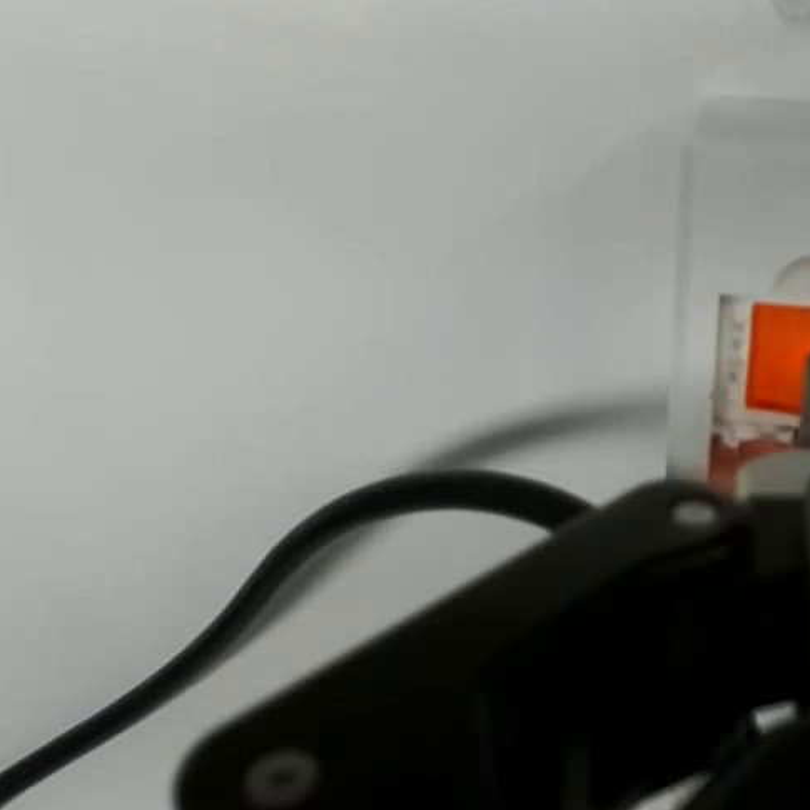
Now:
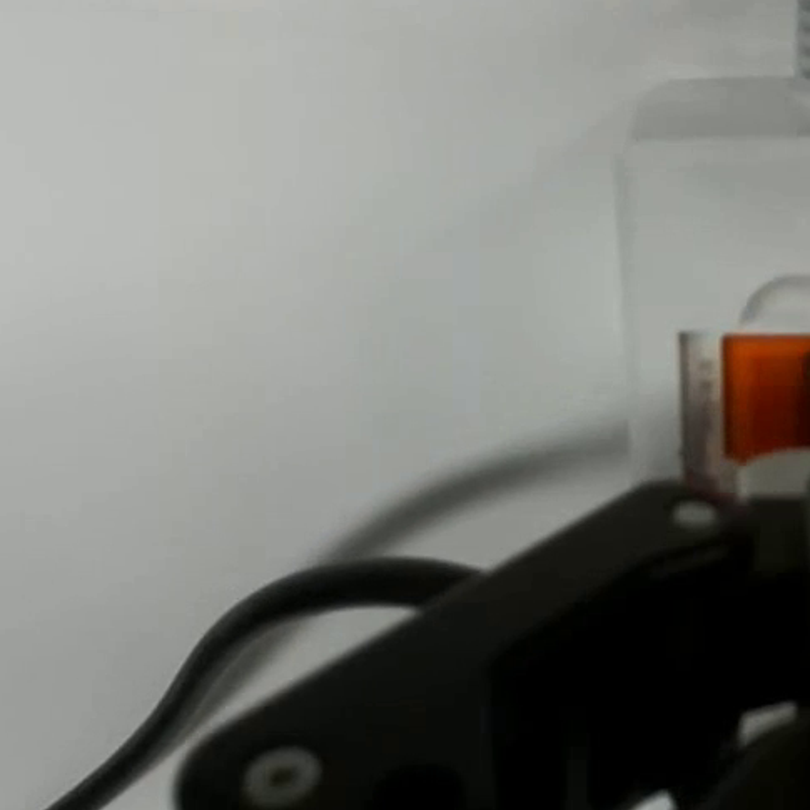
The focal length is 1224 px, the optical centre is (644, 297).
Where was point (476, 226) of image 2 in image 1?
[549, 203]
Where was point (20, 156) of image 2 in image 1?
[168, 112]
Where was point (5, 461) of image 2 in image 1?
[118, 375]
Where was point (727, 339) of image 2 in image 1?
[757, 306]
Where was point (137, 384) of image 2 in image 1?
[242, 316]
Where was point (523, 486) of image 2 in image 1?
[564, 431]
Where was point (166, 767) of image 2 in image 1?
[223, 659]
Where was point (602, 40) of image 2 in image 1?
[670, 56]
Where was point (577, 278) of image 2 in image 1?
[629, 254]
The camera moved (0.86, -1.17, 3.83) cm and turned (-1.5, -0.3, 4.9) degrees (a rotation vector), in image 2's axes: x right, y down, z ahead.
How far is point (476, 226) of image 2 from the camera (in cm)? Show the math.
Same point in image 1: (549, 203)
Lens distortion: small
Corrected for the turn = (549, 203) rotated by (1.5, 0.3, -4.9) degrees = (546, 179)
Shift in x = 546 − 476 = 70 px
Pixels from centre = 546 − 644 = -98 px
Depth = (focal length × move right − pixels from centre × move ahead) / shift = (1224 × 0.86 − (-98) × 3.83) / 70 = (1052.64 − (-375.34)) / 70 = 1427.98 / 70 = 20.4 cm
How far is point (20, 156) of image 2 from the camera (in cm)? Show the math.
Same point in image 1: (168, 112)
Lens distortion: small
Corrected for the turn = (168, 112) rotated by (1.5, 0.3, -4.9) degrees = (158, 121)
Shift in x = 158 − 20 = 138 px
Pixels from centre = 158 − 644 = -486 px
Depth = (focal length × move right − pixels from centre × move ahead) / shift = (1224 × 0.86 − (-486) × 3.83) / 138 = (1052.64 − (-1861.38)) / 138 = 2914.02 / 138 = 21.1 cm
